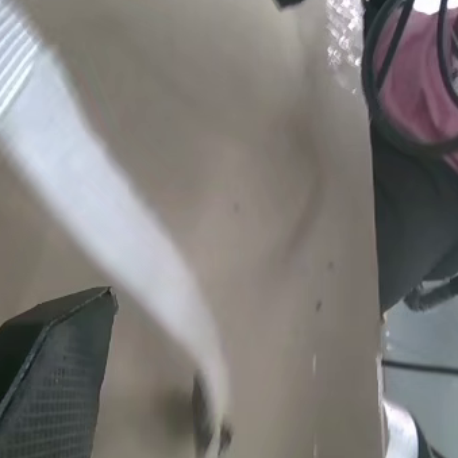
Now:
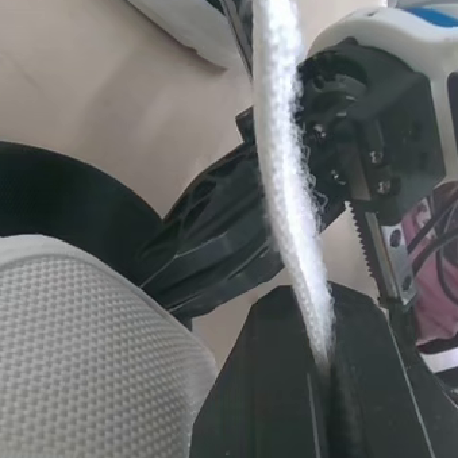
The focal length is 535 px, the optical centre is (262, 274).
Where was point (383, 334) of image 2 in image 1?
on the gripper
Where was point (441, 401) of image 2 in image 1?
on the gripper
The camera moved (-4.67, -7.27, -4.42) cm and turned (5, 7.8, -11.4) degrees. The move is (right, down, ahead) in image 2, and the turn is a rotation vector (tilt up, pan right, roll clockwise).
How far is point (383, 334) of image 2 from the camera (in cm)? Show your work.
Match in image 1: it moves with the camera, so can't triangulate
Depth ≈ 7.0 cm
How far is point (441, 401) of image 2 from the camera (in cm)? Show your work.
Match in image 1: it moves with the camera, so can't triangulate
Depth ≈ 6.3 cm
